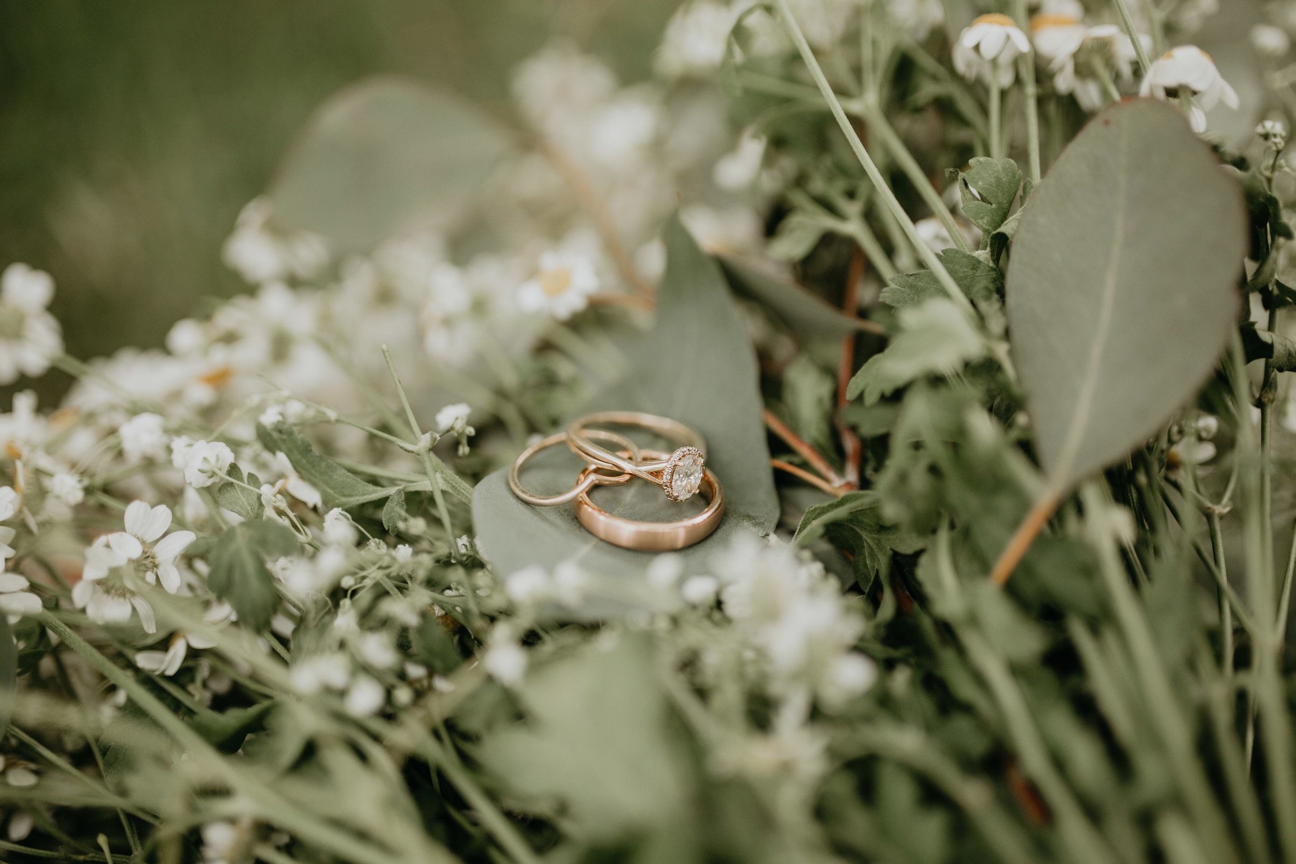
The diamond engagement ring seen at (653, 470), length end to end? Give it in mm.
22 millimetres
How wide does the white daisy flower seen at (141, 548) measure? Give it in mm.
15 millimetres
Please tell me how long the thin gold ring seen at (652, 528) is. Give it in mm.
20 millimetres
